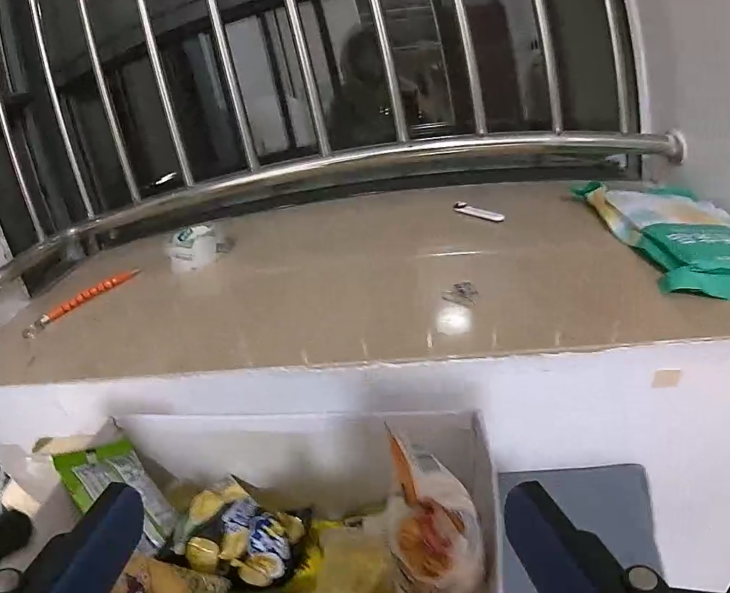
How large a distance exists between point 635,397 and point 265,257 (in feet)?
1.550

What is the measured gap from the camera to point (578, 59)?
0.638 m

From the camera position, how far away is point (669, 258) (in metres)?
0.369

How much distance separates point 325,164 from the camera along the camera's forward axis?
0.680 m

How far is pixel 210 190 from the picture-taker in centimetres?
71.3

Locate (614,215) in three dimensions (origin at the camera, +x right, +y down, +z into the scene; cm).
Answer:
(32.2, -11.5, 49.5)

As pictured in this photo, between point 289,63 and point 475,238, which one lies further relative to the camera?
point 289,63

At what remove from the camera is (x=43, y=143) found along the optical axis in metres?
0.732

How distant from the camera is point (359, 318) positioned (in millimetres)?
388

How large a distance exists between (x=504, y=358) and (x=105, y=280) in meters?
0.606

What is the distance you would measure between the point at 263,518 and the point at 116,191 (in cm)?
76.4

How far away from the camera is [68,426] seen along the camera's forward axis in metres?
0.398

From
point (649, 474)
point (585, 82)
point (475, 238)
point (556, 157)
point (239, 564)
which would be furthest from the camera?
point (556, 157)

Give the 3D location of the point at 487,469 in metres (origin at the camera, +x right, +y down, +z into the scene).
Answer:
(0.070, 0.093, 0.222)

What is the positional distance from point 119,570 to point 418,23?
0.739 metres

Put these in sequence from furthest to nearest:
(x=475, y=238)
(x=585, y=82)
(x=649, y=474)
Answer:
(x=585, y=82) → (x=475, y=238) → (x=649, y=474)

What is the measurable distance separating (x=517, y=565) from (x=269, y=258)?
0.465 metres

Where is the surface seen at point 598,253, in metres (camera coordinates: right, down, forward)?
(0.263, -0.056, 0.444)

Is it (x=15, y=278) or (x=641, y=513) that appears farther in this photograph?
(x=15, y=278)

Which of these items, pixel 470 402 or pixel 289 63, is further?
pixel 289 63

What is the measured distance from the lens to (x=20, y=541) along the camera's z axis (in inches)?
4.41

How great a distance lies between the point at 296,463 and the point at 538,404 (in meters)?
0.192

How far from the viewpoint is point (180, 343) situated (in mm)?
400
